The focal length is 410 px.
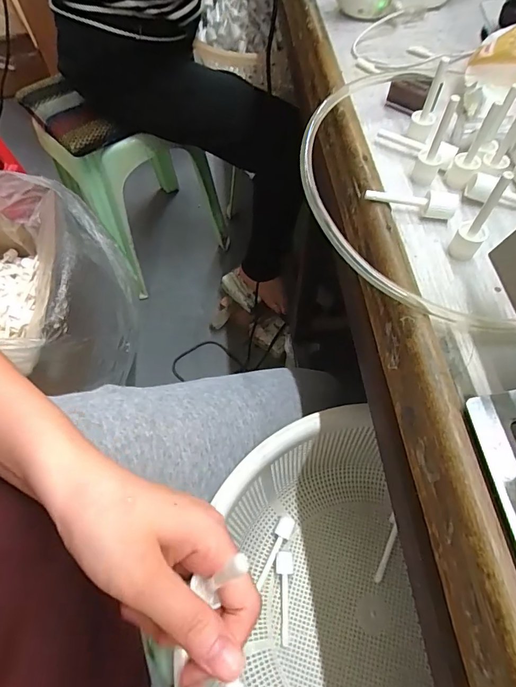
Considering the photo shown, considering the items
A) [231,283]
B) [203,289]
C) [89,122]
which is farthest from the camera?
[203,289]

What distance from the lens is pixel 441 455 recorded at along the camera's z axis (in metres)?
0.221

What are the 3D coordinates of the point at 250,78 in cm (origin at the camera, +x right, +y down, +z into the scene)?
(-1.4, -50.0, 77.4)

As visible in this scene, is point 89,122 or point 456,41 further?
point 89,122

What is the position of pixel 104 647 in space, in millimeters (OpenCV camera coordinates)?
(-87, 172, 232)

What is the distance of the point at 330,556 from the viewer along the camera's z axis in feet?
1.479

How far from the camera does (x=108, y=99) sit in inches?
30.31

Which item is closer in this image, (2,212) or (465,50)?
(465,50)

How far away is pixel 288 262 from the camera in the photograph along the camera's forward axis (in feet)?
3.549

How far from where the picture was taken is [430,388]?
0.770 ft

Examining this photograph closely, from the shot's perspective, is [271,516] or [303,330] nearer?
[271,516]

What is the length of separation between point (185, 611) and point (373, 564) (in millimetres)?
327

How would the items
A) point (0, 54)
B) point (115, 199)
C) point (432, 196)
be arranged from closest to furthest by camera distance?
point (432, 196) → point (115, 199) → point (0, 54)

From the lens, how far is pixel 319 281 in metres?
1.059

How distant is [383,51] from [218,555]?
490 mm

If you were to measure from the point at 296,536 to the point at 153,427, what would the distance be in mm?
218

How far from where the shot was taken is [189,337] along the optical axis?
111.2cm

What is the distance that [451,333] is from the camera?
10.17 inches

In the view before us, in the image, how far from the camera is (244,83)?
2.497ft

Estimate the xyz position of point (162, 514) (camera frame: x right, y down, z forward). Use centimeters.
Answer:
(-4.5, 8.1, 19.4)

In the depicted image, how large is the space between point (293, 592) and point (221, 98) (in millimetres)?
810

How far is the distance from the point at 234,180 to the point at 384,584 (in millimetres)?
1278

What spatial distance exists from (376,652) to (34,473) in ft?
1.284
